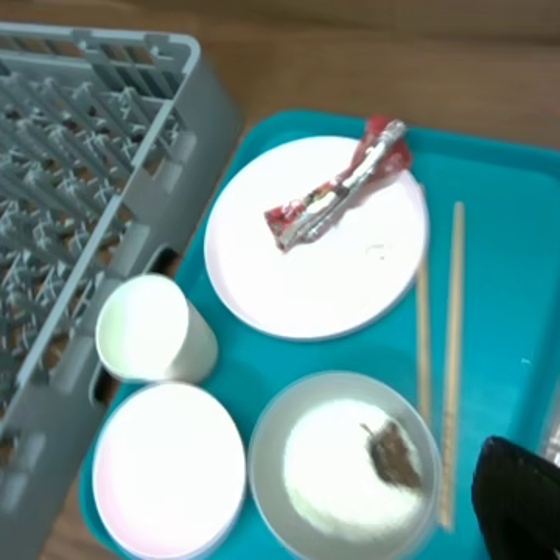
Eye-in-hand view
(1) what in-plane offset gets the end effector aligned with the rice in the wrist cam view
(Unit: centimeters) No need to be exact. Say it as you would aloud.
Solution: right: nine centimetres, down: twenty-two centimetres
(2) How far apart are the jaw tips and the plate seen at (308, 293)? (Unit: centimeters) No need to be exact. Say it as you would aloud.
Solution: thirty-two centimetres
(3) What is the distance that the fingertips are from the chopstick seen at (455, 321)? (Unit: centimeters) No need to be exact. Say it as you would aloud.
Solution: thirty-two centimetres
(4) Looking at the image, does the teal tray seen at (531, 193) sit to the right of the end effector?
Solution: yep
